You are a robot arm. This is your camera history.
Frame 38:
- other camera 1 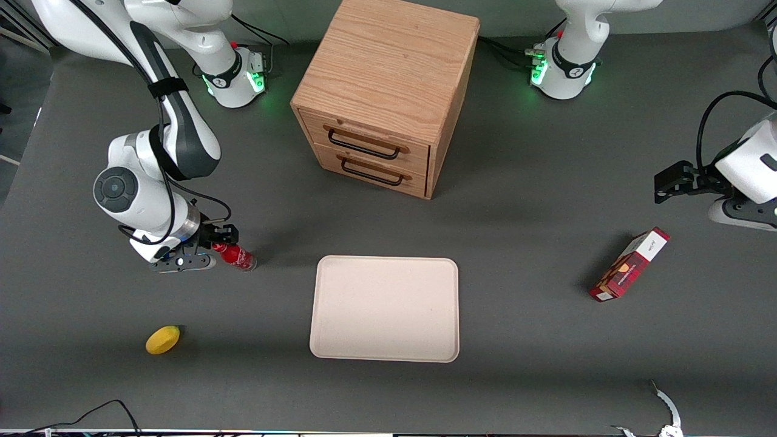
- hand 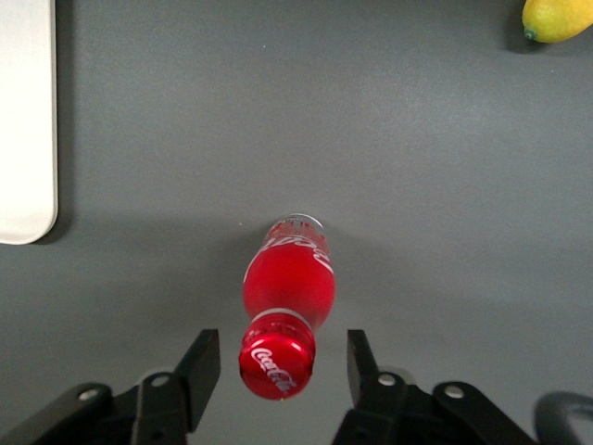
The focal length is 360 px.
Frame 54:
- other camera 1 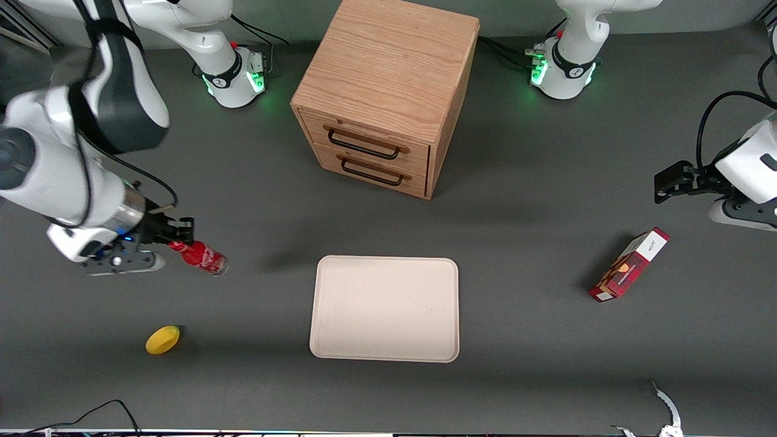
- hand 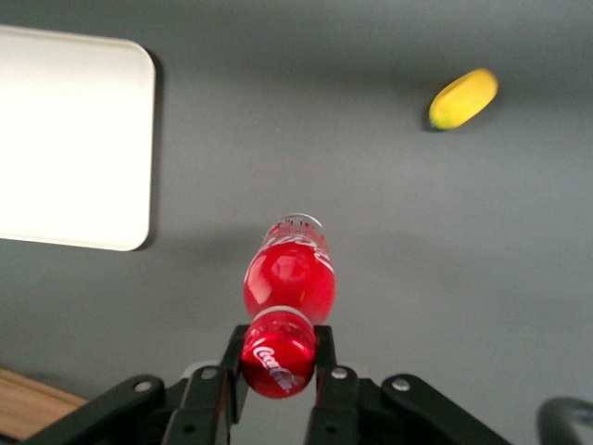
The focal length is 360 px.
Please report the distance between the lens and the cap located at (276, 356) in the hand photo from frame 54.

Close to 12.2 centimeters.

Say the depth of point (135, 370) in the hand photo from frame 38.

I'd estimate 32.0 centimeters.

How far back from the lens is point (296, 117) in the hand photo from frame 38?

Somewhere near 28.3 centimeters.

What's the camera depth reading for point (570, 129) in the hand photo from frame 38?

Point (570, 129) in the hand photo from frame 38 sits about 28.8 centimeters away.

